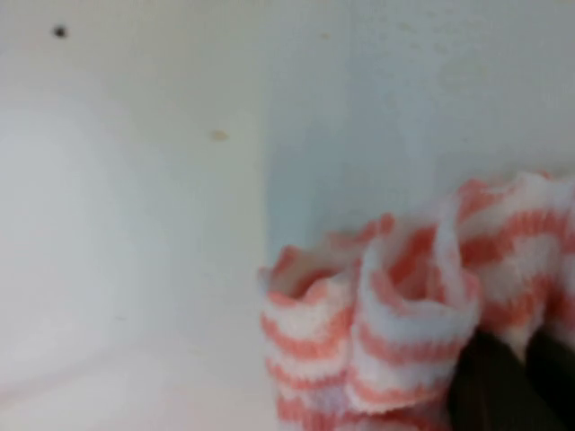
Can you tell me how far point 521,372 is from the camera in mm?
94

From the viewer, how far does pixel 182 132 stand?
0.161 meters

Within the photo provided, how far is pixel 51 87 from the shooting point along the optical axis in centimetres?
16.8

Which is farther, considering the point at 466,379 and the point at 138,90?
the point at 138,90

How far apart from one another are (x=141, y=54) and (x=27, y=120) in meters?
0.042

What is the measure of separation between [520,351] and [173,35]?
0.124 meters

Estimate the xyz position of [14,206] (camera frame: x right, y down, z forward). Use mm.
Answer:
(-83, -5, 172)

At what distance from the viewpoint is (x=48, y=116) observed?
16.9cm

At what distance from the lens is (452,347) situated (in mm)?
103

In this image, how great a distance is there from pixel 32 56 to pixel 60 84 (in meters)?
0.013

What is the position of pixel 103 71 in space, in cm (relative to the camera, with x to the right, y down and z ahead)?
(-5.3, -4.5, 16.5)

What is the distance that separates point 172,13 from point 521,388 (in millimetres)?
134

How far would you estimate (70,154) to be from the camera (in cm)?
16.8

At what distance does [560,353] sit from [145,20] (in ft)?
0.455

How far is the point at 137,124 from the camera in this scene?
163mm

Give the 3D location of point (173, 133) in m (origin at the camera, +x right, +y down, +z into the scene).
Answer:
(-0.032, -0.026, 0.162)

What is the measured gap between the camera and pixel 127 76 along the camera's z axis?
164 mm

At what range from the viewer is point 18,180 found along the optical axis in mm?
171
